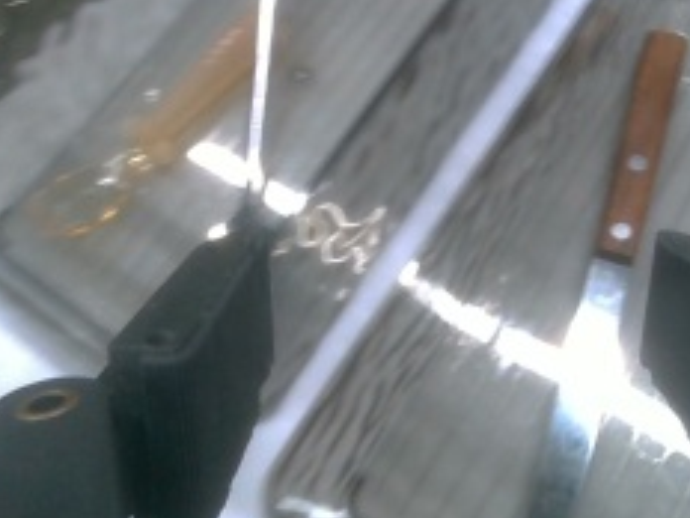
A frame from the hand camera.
**Which has the larger distance to the camera, the spot at (31, 412) or the spot at (188, 168)? Use a full sentence.**
As for the spot at (31, 412) and the spot at (188, 168), the farther away is the spot at (188, 168).

**Which has the larger distance to the camera, the knife near (632, 165) or the thin amber-coloured utensil near (156, 138)? Use a full sentence.**
As for the knife near (632, 165) and the thin amber-coloured utensil near (156, 138), the farther away is the thin amber-coloured utensil.

**Which has the larger distance to the camera, the spot at (84, 248) or the spot at (328, 302)? Use a full sentence.**
As for the spot at (84, 248) and the spot at (328, 302), the farther away is the spot at (84, 248).

**Given 0.2 meters, is the spot at (66, 174) nearer the camera than that?**
no

**Let me know the depth of the spot at (176, 141). Measure in m. Use a full sentence.**
Along the camera's viewing axis, the spot at (176, 141) is 0.273 meters out.

**Camera-to-spot at (206, 141) range (m)? Use a full sentence.**
The camera is separated from the spot at (206, 141) by 0.276 meters.

**Can you estimate how far the knife near (632, 165) is from the thin amber-coloured utensil near (156, 138) (m)? Use a full sentence.**
The actual distance between the thin amber-coloured utensil near (156, 138) and the knife near (632, 165) is close to 0.187 meters.

